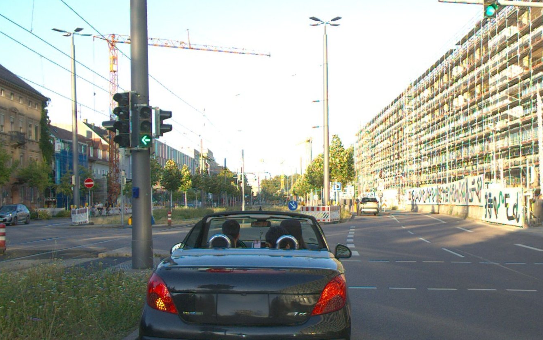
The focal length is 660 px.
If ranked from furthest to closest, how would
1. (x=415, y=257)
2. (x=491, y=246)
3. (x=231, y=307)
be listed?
(x=491, y=246), (x=415, y=257), (x=231, y=307)

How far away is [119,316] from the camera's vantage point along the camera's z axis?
7567mm

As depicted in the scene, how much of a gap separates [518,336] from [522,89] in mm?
66782

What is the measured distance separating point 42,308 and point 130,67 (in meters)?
7.60

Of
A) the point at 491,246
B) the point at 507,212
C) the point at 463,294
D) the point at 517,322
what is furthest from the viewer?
the point at 507,212

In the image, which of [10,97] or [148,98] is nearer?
[148,98]

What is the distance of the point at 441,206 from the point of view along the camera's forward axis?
71.0 meters

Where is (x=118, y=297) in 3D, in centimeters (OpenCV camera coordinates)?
(-189, 151, 830)

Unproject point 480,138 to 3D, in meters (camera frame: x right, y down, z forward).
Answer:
(25.02, -3.63, 78.10)

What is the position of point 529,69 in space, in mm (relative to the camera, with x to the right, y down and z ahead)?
(25178, -9348, 63662)

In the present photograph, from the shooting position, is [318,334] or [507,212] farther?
[507,212]

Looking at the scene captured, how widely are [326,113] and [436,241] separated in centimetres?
1912

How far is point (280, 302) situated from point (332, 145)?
42.2m

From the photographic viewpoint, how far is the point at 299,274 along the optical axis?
499 cm

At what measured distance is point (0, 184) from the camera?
2594 inches

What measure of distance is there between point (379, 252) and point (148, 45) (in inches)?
353

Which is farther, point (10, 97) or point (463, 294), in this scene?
point (10, 97)

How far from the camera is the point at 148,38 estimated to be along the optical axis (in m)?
14.3

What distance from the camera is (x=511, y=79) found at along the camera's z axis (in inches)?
2712

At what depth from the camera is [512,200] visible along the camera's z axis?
120 feet

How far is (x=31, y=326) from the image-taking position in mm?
6147

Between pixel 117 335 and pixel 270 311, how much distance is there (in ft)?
8.95

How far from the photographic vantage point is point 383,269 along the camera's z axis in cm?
1442
